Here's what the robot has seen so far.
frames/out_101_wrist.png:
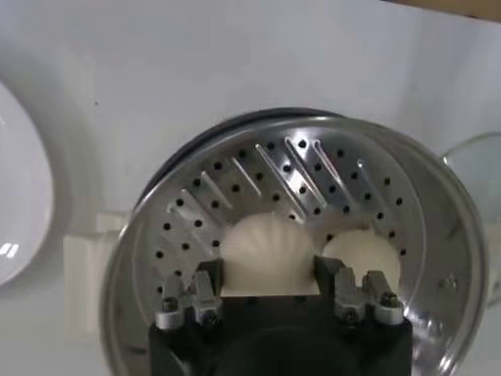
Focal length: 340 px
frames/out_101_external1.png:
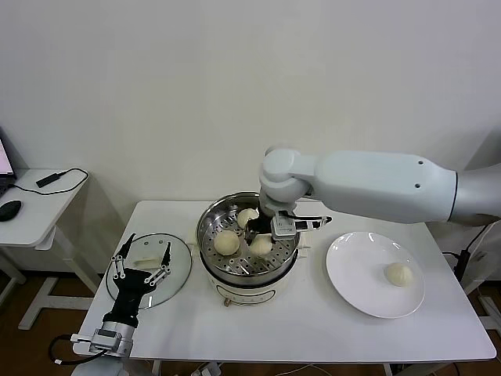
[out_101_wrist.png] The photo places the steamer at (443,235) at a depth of 11.9 in.
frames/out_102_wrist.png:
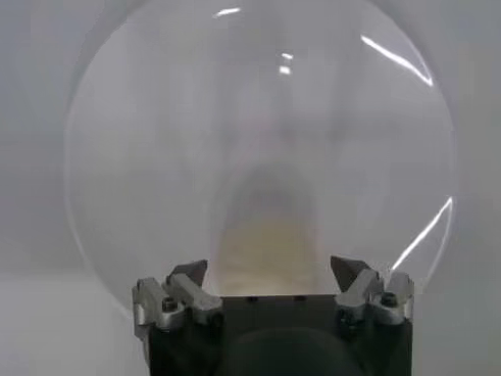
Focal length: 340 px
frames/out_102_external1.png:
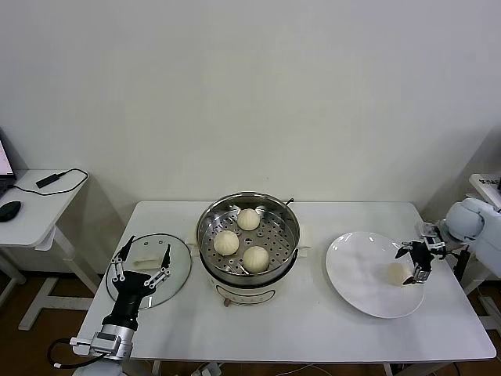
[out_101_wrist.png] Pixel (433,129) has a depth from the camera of 17.7 in.
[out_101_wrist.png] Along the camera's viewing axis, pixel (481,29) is 16.3 in out.
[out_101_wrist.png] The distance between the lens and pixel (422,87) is 17.0 in.
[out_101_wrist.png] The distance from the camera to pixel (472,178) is 18.6 in.
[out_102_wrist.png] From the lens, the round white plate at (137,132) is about 10.8 in away.
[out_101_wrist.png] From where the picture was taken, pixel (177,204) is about 11.5 in away.
